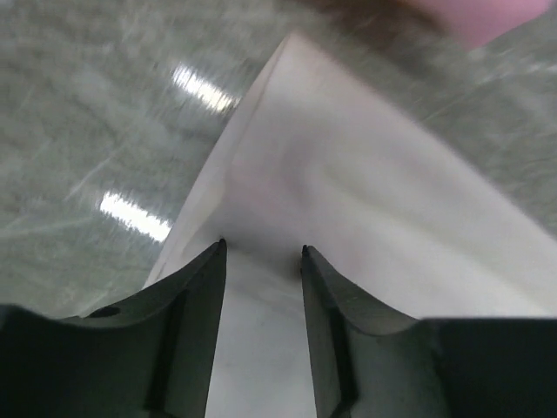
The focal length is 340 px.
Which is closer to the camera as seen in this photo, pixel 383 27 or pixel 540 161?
pixel 383 27

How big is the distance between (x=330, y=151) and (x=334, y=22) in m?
0.060

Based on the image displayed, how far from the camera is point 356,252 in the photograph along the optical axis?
18.7 cm

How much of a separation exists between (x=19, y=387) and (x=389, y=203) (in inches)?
6.82

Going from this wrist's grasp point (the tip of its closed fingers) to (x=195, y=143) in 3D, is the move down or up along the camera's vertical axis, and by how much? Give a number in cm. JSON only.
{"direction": "up", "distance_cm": 5.1}

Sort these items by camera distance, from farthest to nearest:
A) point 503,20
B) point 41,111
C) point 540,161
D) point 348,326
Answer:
point 540,161, point 41,111, point 503,20, point 348,326

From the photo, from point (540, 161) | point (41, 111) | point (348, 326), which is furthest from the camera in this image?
point (540, 161)

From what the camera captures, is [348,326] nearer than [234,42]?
Yes

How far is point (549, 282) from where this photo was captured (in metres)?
0.207

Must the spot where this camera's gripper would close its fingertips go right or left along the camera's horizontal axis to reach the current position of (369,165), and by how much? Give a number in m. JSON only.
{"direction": "right", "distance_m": 0.054}

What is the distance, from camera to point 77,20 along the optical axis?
14.7 cm

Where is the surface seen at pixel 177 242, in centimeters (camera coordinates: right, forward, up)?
(-5.1, 17.4, -1.6)

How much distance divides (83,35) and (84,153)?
0.052 m

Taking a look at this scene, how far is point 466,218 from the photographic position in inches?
7.51

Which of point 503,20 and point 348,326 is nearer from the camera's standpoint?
point 348,326

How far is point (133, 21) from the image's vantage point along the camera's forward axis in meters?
0.150

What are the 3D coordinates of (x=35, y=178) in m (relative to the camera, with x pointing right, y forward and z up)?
(-0.114, 0.159, 0.016)

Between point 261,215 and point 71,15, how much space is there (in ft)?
0.404

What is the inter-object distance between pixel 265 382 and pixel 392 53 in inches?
7.54

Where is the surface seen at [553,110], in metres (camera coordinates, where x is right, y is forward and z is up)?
(0.150, 0.183, 0.055)

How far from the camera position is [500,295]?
0.205m

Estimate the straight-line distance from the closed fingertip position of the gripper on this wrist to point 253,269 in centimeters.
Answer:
3.6

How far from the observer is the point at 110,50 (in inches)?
5.96

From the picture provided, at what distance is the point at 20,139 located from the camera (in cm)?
15.5

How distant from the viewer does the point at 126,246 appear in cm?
17.2

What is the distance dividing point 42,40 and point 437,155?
19.6 cm

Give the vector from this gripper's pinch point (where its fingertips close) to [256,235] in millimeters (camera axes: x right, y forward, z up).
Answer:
(-5, 29, 5)
